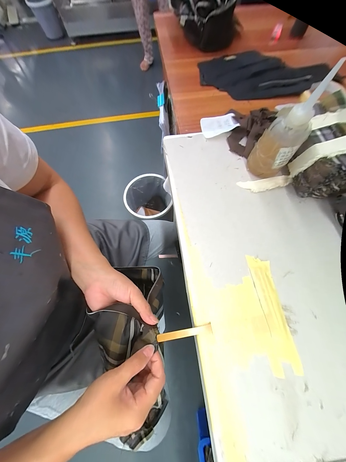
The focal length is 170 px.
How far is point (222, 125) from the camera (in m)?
0.392
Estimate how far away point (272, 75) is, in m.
0.456
